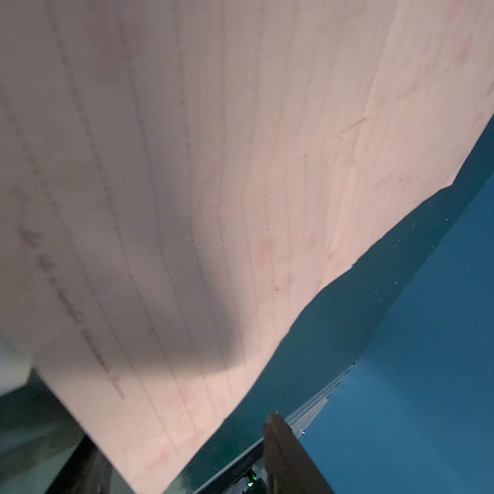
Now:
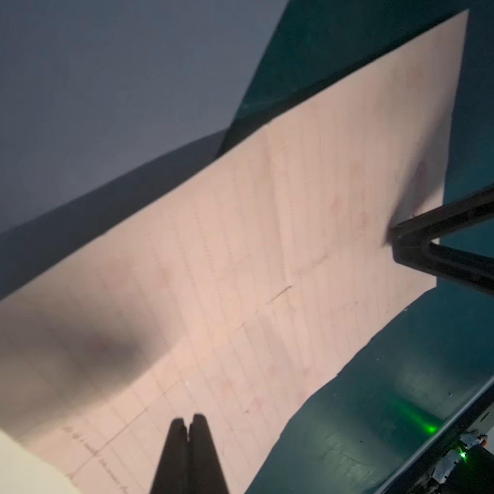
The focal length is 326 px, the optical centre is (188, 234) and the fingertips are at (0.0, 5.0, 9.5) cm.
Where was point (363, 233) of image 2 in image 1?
[457, 73]
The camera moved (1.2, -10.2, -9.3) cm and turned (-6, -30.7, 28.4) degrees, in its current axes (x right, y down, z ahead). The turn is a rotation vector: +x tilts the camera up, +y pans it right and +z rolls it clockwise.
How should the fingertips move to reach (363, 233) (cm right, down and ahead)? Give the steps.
In image 1: (457, 73)
Lens distortion: small
With the camera's turn undone = (457, 73) rotated by (6, 30.7, -28.4) degrees = (799, -496)
Parallax in y = -496 - 233 = -729 px
Pixels from centre = -496 - 234 = -730 px
Depth = (focal length · move down - pixels from centre · move ahead) / parallax = (326 · (-10.2) - (-730) · (-9.3)) / (-729) = (-3325.2 - 6789) / (-729) = -10114.2 / (-729) = 13.9 cm
Right of the camera = (x - centre x) · depth / focal length = (363 - 188) · 13.9 / 326 = 7.5 cm
Down from the camera = (y - centre y) · depth / focal length = (233 - 234) · 13.9 / 326 = 0.0 cm
From the fingertips = (right, down, depth) - fingertips = (7.5, 0.0, 13.9) - (0.0, 5.0, 9.5) = (7.5, -5.0, 4.4) cm
Between the fingers? no
